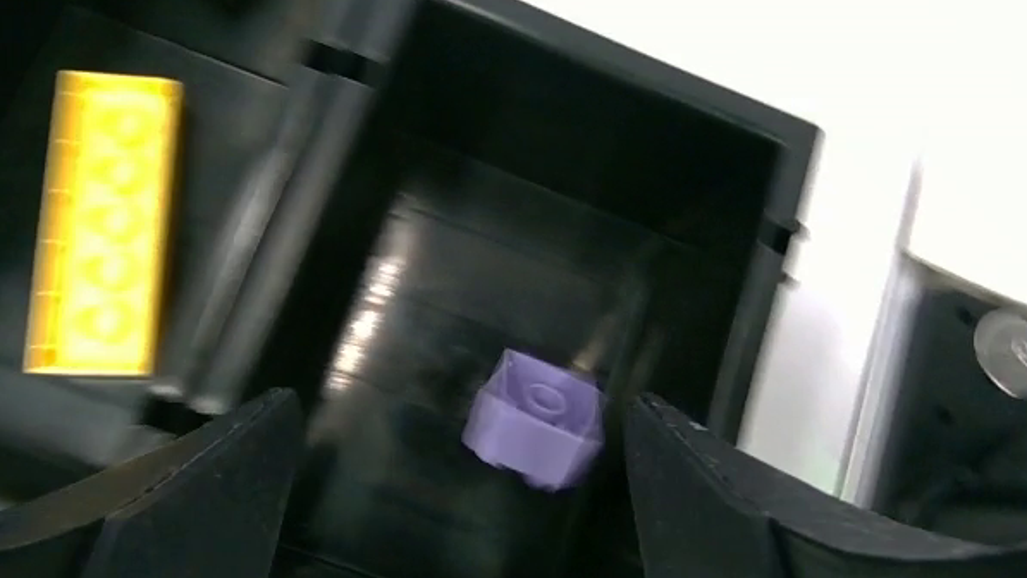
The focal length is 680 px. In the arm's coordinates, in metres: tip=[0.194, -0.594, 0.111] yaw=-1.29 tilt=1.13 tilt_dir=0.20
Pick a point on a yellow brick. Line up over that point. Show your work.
Yellow brick: at (102, 224)
Going straight down, the gripper lands at: (428, 433)
Offset right in the picture ≈ -0.103 m
Offset up in the picture ≈ 0.059 m
Picture right, in the arm's axes = (cos(yaw), sin(yaw)) = (cos(-1.29), sin(-1.29)) = (0.277, -0.961)
Picture up, in the arm's axes = (-sin(yaw), cos(yaw)) = (0.961, 0.277)
Move = offset right · picture right + offset up · picture up = -0.103 · (0.277, -0.961) + 0.059 · (0.961, 0.277) = (0.028, 0.115) m
Target = tip + move = (0.194, -0.594) + (0.028, 0.115) = (0.222, -0.479) m
Length of the move = √(0.028² + 0.115²) = 0.118 m
Lined up before moving (within 0.02 m)? 0.118 ≥ 0.02, so no
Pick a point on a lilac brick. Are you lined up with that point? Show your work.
Lilac brick: at (534, 418)
Going straight down, the gripper lands at: (428, 433)
Offset right in the picture ≈ 0.029 m
Offset up in the picture ≈ 0.003 m
Picture right, in the arm's axes = (cos(yaw), sin(yaw)) = (cos(-1.29), sin(-1.29)) = (0.277, -0.961)
Picture up, in the arm's axes = (-sin(yaw), cos(yaw)) = (0.961, 0.277)
Move = offset right · picture right + offset up · picture up = 0.029 · (0.277, -0.961) + 0.003 · (0.961, 0.277) = (0.011, -0.027) m
Target = tip + move = (0.194, -0.594) + (0.011, -0.027) = (0.205, -0.621) m
Length of the move = √(0.011² + (-0.027)²) = 0.029 m
Lined up (within 0.02 m)? 0.029 ≥ 0.02, so no
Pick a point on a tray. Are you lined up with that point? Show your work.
Tray: at (609, 112)
Going straight down, the gripper lands at: (428, 433)
Offset right in the picture ≈ 0.040 m
Offset up in the picture ≈ 0.080 m
Picture right, in the arm's axes = (cos(yaw), sin(yaw)) = (cos(-1.29), sin(-1.29)) = (0.277, -0.961)
Picture up, in the arm's axes = (-sin(yaw), cos(yaw)) = (0.961, 0.277)
Move = offset right · picture right + offset up · picture up = 0.040 · (0.277, -0.961) + 0.080 · (0.961, 0.277) = (0.088, -0.016) m
Target = tip + move = (0.194, -0.594) + (0.088, -0.016) = (0.282, -0.610) m
Length of the move = √(0.088² + (-0.016)²) = 0.089 m
Lined up (within 0.02 m)? 0.089 ≥ 0.02, so no
